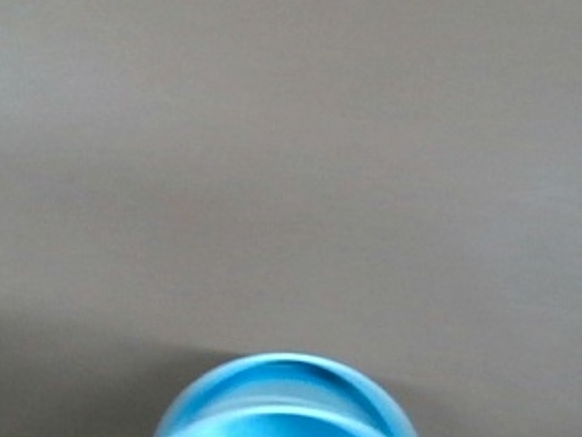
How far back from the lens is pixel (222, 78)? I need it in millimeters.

314

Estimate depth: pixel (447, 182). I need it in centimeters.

30.6

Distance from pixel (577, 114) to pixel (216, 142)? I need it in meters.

0.142

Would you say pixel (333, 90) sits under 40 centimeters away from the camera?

yes

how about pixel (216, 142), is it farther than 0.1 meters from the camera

yes

